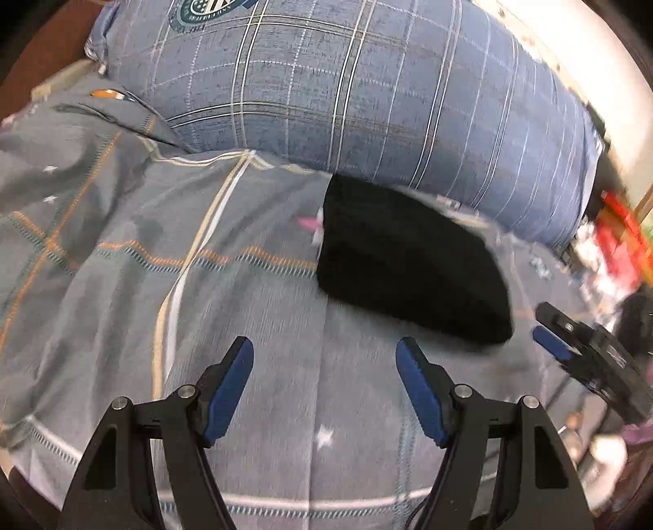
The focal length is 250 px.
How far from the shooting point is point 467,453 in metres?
0.046

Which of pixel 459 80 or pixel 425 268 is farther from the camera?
pixel 459 80

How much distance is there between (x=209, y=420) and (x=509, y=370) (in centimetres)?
31.3

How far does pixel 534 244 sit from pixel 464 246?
509mm

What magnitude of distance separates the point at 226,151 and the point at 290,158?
106mm

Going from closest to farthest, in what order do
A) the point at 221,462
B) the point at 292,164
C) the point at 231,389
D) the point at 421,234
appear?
1. the point at 231,389
2. the point at 221,462
3. the point at 421,234
4. the point at 292,164

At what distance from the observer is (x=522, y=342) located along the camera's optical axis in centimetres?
25.3

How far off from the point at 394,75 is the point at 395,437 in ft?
1.513

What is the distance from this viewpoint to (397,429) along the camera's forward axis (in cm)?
16.8

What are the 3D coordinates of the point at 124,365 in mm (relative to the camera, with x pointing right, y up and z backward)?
(-154, -71, -138)

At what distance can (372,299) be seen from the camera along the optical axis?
208 mm

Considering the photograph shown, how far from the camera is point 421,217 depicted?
238mm

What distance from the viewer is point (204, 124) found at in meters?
0.313

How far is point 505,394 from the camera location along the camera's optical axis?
0.206m

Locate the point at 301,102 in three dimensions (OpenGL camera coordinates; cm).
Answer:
(-3.4, 25.3, -31.1)

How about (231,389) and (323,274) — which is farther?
(323,274)

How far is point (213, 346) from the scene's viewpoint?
169 mm

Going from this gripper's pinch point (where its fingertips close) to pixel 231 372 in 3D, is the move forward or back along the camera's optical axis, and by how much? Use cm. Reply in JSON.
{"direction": "back", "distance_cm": 4.5}

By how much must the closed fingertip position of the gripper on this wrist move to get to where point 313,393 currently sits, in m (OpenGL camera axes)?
(-0.008, -0.055, -0.041)

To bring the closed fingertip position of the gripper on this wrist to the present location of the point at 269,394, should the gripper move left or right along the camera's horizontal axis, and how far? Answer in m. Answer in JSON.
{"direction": "left", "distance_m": 0.039}

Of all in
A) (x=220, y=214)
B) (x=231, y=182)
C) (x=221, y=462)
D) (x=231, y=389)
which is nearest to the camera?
(x=231, y=389)

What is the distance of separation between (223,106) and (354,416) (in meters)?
0.424

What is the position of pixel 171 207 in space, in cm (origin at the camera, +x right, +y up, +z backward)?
(-17.5, 7.5, -24.2)

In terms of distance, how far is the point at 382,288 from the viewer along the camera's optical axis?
19.9cm

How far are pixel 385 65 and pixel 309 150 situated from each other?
0.634 ft

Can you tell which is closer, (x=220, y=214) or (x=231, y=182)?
(x=220, y=214)

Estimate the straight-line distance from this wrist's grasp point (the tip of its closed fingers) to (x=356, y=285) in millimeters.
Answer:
79
